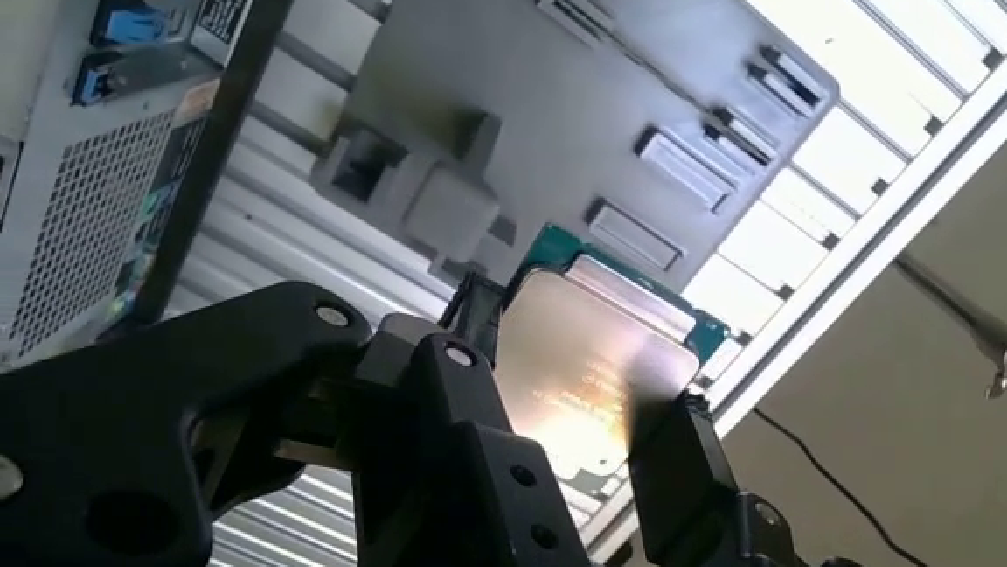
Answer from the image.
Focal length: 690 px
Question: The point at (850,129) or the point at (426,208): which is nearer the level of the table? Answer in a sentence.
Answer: The point at (850,129) is lower.

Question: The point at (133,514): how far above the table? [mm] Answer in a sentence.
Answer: Its height is 348 millimeters.

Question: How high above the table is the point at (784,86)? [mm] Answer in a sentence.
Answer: It's 31 millimeters up.

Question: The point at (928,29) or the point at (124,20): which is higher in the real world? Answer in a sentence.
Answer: The point at (124,20) is higher.

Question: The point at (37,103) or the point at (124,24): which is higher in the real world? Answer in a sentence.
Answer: The point at (37,103) is higher.

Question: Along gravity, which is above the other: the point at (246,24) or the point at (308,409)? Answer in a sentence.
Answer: It's the point at (308,409).

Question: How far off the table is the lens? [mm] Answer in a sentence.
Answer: It's 398 millimeters up.

